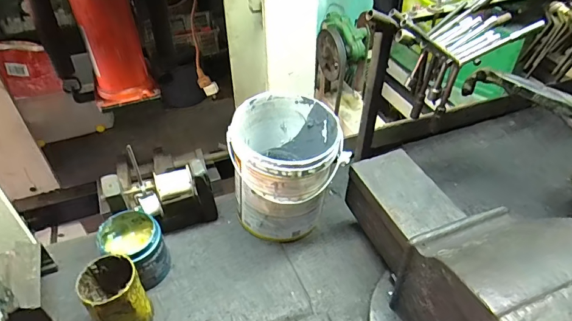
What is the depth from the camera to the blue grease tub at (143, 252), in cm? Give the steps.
Edges: (102, 222), (168, 273)
Physical size across the line of sight ≈ 13.4 cm
Size in the image = √((168 − 102)² + (273 − 222)²) = 83 px
Focal length ≈ 400 px
Depth = focal length × physical size / size in the image = 400 × 13.4 / 83 = 64.6 cm
